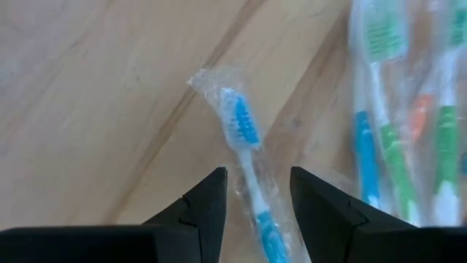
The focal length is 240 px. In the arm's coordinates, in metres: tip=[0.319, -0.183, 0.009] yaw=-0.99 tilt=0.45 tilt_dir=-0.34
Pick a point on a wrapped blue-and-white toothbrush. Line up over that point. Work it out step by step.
Wrapped blue-and-white toothbrush: at (246, 158)
Where the gripper would land: (246, 169)
Gap right in the image ≈ 0.000 m
Gap up in the image ≈ 0.006 m
Image right, in the arm's axes = (cos(yaw), sin(yaw)) = (cos(-0.99), sin(-0.99)) = (0.549, -0.836)
Image up, in the arm's axes = (-sin(yaw), cos(yaw)) = (0.836, 0.549)
Move = gap right × image right + gap up × image up = 0.000 × (0.549, -0.836) + 0.006 × (0.836, 0.549) = (0.005, 0.003) m
Target = tip + move = (0.319, -0.183) + (0.005, 0.003) = (0.324, -0.180) m
Length of the move = √(0.005² + 0.003²) = 0.006 m
Lined up to begin with (within 0.02 m)? 0.006 < 0.02, so yes
